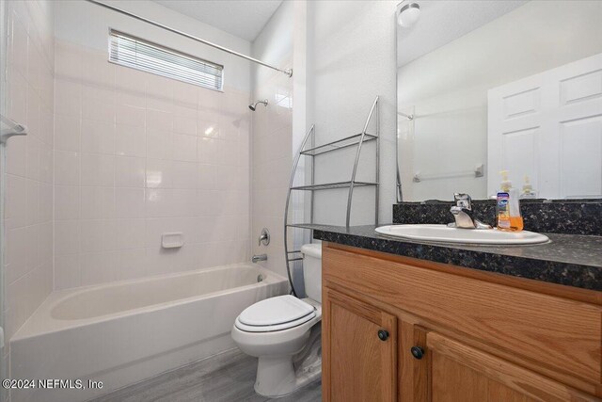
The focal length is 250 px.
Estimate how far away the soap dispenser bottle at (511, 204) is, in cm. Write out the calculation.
Edges: (507, 171), (510, 230)
Physical size: about 19.5 cm
Size in the image = sqrt((510 - 507)^2 + (230 - 171)^2) = 59 px
Distance = focal length * physical size / size in the image = 250 * 19.5 / 59 = 82.6 cm
